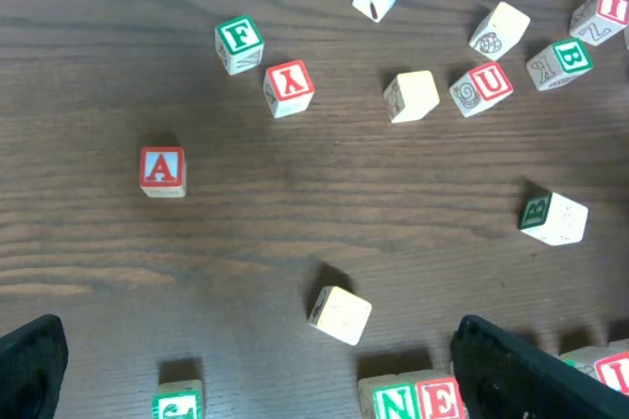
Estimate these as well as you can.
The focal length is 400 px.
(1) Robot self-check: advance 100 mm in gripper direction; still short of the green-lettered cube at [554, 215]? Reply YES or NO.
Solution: YES
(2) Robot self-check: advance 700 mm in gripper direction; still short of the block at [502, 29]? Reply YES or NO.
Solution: NO
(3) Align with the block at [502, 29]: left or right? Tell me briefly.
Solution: Right, no doubt.
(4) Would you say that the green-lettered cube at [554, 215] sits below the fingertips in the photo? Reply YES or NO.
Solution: NO.
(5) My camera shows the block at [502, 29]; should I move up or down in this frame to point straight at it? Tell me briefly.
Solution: Up, as the camera sees it.
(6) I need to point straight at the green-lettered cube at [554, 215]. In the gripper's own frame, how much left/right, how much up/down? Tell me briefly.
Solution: You'd move 228 mm to the right and 74 mm down.
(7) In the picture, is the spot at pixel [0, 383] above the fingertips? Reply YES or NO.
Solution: NO.
